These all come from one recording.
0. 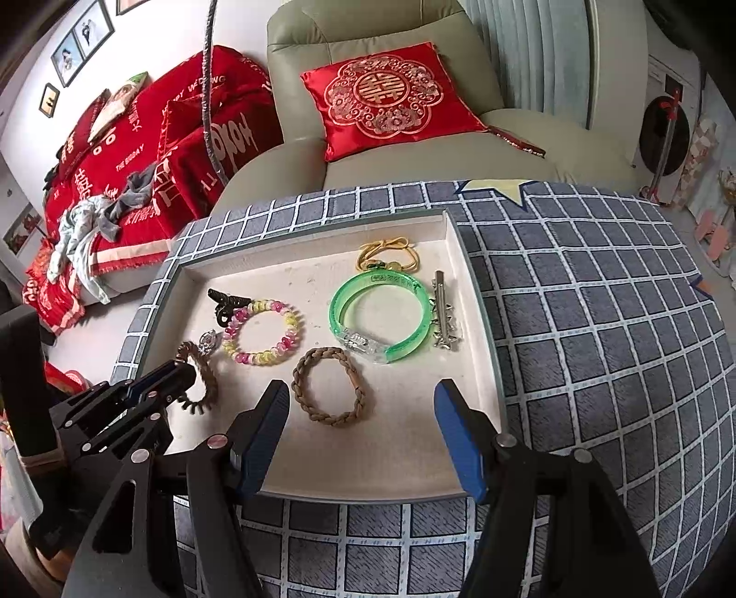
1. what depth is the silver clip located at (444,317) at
19.5 cm
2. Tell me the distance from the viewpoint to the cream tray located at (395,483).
14.9 cm
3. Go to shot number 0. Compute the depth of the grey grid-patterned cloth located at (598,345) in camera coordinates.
16.0 cm
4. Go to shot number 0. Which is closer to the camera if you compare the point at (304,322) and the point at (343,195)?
the point at (304,322)
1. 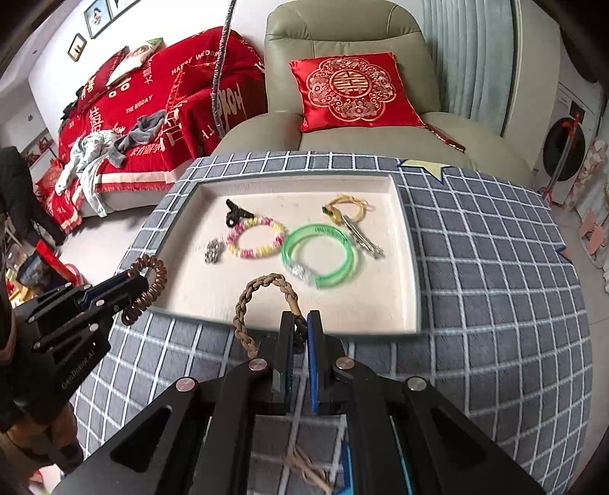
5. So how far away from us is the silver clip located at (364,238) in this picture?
25.4 cm
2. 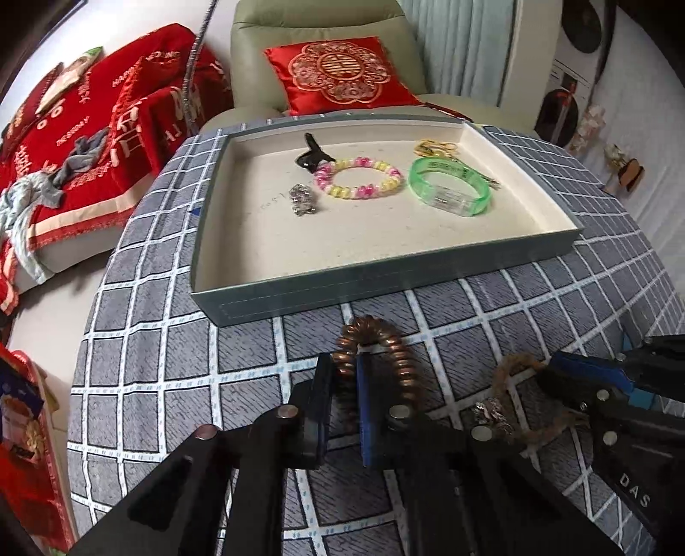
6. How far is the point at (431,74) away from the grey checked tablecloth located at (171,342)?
134.9 cm
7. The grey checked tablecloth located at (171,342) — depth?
13.5 cm
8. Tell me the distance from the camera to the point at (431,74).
85.3 cm
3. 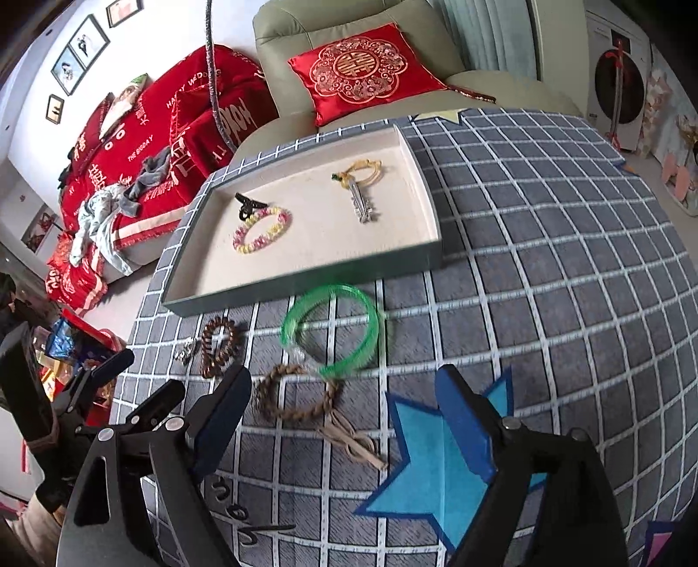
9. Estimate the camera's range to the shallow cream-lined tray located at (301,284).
21.7 cm
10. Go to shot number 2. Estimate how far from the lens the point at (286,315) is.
14.5 cm
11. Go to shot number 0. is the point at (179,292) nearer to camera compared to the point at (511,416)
no
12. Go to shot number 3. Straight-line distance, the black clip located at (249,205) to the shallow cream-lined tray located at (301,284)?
16.4 cm
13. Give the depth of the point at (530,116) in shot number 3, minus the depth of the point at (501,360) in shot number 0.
9.3 cm
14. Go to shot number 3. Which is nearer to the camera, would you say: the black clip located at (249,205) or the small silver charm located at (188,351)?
the small silver charm
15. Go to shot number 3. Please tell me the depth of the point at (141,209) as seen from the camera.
94.5 cm
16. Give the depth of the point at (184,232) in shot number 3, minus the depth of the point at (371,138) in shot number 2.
12.2 cm
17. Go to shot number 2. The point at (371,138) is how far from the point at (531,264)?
21.7 cm
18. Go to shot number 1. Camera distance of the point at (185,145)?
74.0 cm
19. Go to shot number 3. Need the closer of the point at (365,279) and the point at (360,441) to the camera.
the point at (360,441)
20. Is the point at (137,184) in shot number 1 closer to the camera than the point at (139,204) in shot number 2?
no
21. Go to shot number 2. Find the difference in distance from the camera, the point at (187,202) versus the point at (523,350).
8.2 cm
